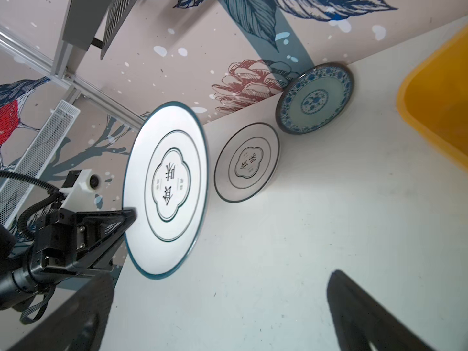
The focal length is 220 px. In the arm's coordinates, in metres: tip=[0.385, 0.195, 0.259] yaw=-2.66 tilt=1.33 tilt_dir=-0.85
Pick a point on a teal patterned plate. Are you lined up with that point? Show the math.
Teal patterned plate: pixel (314, 98)
Spot straight below the gripper: (383, 334)
Offset right in the image ≈ 0.045 m (measured parallel to the ground, though from here the point appears left of the landing spot)
Offset up in the image ≈ 0.340 m
Image right, in the arm's axes = (cos(yaw), sin(yaw)) = (cos(-2.66), sin(-2.66)) = (-0.886, -0.463)
Image up, in the arm's axes = (-sin(yaw), cos(yaw)) = (0.463, -0.886)
Move = offset right · image right + offset up · image up = 0.045 · (-0.886, -0.463) + 0.340 · (0.463, -0.886) = (0.118, -0.322) m
Goal = tip + move = (0.385, 0.195) + (0.118, -0.322) = (0.503, -0.127) m
Length of the move = √(0.118² + (-0.322)²) = 0.343 m
Lined up (within 0.02 m)? 0.343 ≥ 0.02, so no
